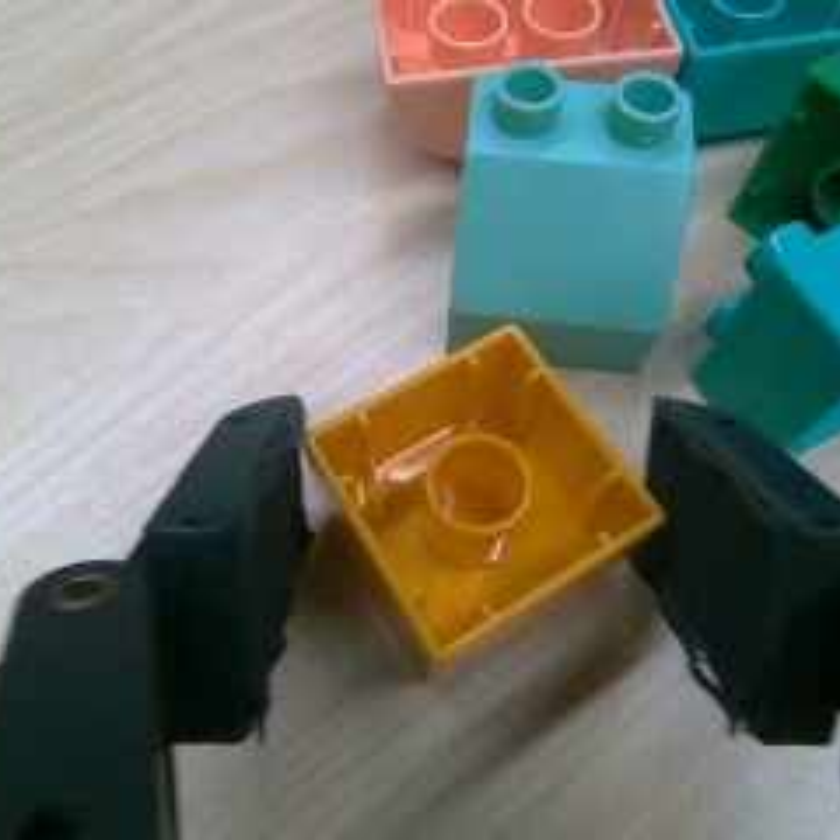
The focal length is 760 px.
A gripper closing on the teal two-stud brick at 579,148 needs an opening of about 3.1cm.
